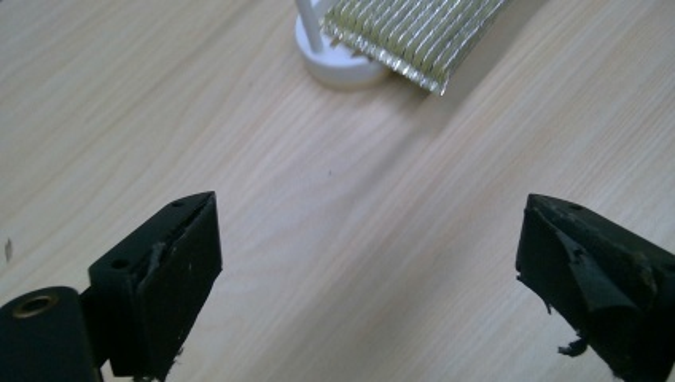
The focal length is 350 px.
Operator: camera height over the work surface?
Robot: It's 20.1 centimeters up.
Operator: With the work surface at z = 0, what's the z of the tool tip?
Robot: The drop is 9.0 centimeters.
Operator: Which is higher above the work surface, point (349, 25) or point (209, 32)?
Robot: Point (349, 25) is higher.
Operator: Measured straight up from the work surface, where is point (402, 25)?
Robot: Its height is 3.1 centimeters.
